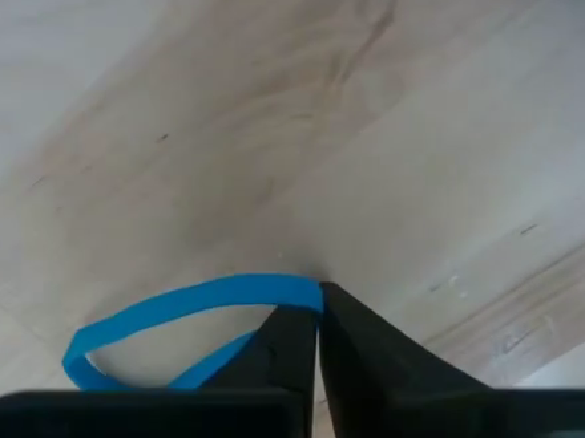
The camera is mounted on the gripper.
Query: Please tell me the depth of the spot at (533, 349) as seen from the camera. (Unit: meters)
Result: Roughly 0.114 m.
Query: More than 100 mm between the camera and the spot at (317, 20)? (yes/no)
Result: No.
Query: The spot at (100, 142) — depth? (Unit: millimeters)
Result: Roughly 84 mm.
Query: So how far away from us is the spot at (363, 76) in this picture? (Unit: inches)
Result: Roughly 3.3 in.
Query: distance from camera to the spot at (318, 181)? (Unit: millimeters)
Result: Roughly 91 mm.
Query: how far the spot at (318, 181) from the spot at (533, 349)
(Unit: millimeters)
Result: Roughly 75 mm.
